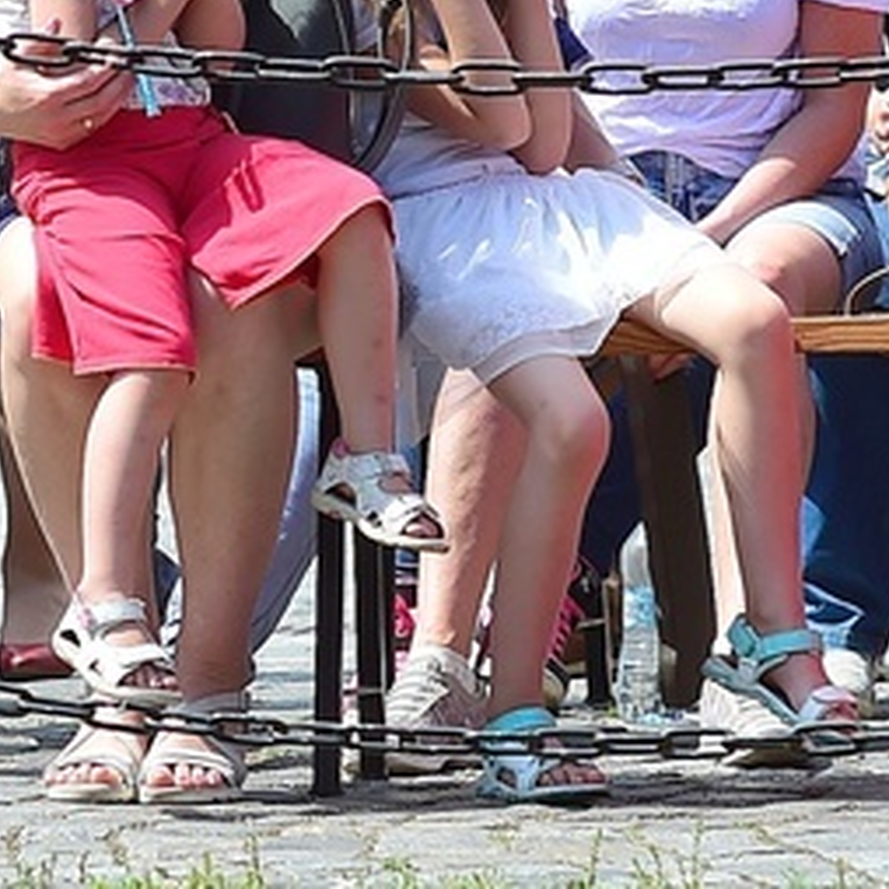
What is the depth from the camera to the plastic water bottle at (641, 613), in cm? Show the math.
Edges: (646, 529), (636, 719)
True size across the view: about 34.6 cm
Size in the image = sqrt((646 - 636)^2 + (719 - 529)^2) = 190 px
Focal length: about 9320 px
Depth = focal length * true size / size in the image = 9320 * 34.6 / 190 = 1697.2 cm
